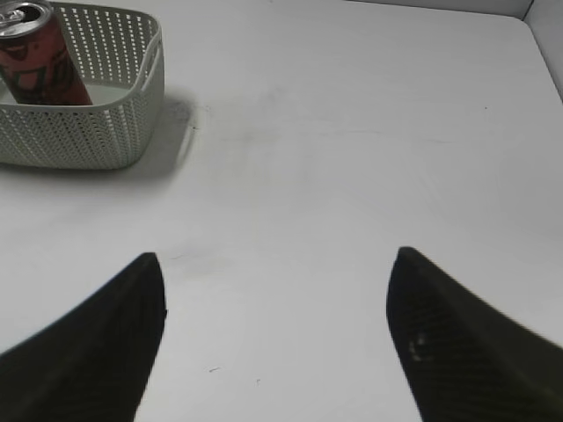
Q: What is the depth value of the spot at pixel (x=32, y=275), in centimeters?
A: 33.6
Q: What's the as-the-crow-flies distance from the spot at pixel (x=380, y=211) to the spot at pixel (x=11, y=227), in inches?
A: 12.3
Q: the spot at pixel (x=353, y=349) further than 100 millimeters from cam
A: Yes
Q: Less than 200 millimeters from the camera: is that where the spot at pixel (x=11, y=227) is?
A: No
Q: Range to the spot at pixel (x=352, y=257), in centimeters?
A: 34.6
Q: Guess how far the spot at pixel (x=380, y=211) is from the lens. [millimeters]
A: 376
